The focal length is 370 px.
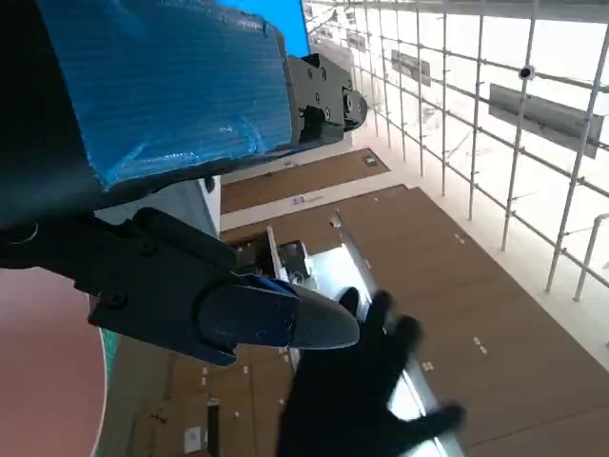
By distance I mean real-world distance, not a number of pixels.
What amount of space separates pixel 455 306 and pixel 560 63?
1.504m

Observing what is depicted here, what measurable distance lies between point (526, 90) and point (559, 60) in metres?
0.242

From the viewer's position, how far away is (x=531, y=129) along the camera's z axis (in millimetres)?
2327

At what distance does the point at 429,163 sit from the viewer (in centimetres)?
361.6

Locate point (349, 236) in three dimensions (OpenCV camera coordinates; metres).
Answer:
(0.360, 0.044, 2.906)

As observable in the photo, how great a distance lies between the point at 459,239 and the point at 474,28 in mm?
1564

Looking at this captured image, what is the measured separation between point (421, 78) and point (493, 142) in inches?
44.53

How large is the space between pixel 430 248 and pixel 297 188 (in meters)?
1.567

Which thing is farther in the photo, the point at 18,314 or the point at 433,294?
the point at 433,294

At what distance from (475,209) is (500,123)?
27.81 inches

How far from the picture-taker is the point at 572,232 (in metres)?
2.176

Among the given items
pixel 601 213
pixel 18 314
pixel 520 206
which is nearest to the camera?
pixel 18 314

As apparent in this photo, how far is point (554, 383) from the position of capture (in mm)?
1697

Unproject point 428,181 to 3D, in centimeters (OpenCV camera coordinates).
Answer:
(117.8, -46.5, 350.2)

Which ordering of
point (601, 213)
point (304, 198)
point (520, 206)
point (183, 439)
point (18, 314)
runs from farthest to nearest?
point (304, 198)
point (520, 206)
point (601, 213)
point (183, 439)
point (18, 314)

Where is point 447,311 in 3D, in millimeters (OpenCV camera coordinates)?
(830, 465, 2137)

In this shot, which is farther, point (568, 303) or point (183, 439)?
point (568, 303)

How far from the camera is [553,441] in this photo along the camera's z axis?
1505 mm

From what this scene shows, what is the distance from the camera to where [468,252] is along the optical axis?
8.272ft

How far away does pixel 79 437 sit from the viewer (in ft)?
0.927

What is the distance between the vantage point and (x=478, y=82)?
2736mm

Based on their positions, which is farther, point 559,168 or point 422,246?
point 422,246

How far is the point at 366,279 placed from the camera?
97.57 inches
